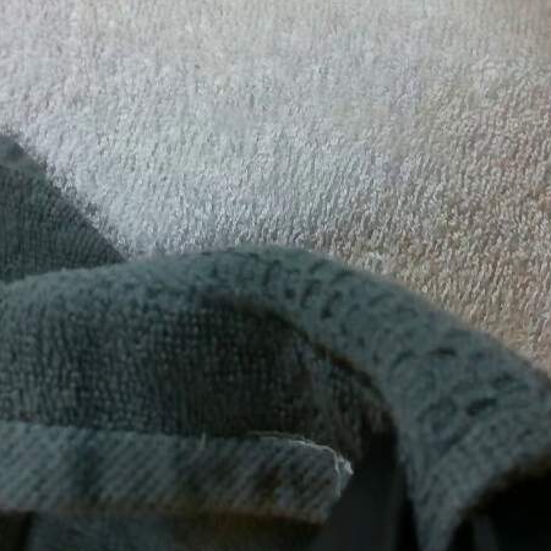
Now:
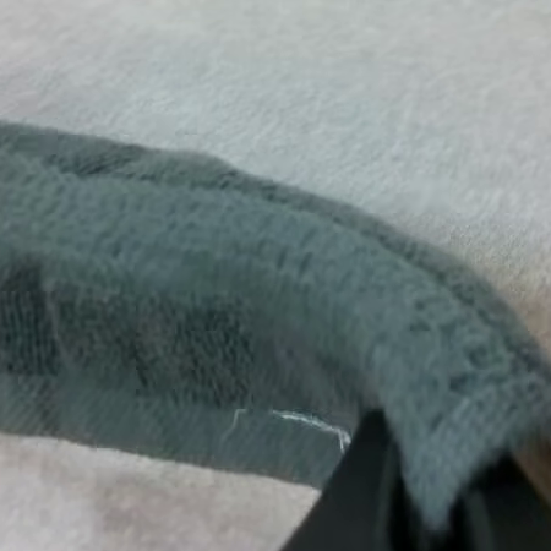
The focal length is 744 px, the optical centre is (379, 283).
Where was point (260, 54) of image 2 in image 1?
out of view
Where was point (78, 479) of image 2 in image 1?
out of view
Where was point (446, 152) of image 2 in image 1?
[156, 71]
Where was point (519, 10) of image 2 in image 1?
out of view
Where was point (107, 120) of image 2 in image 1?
out of view
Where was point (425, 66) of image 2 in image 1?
out of view
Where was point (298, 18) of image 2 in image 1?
out of view
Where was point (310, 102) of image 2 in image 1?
out of view
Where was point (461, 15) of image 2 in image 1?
out of view
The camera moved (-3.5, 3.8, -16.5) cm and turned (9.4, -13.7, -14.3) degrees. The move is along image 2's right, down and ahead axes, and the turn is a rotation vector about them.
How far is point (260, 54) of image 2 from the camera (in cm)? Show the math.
Same point in image 1: out of view, so can't triangulate
Depth ≈ 45.1 cm
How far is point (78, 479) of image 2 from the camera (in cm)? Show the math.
Same point in image 1: out of view, so can't triangulate
Depth ≈ 40.3 cm
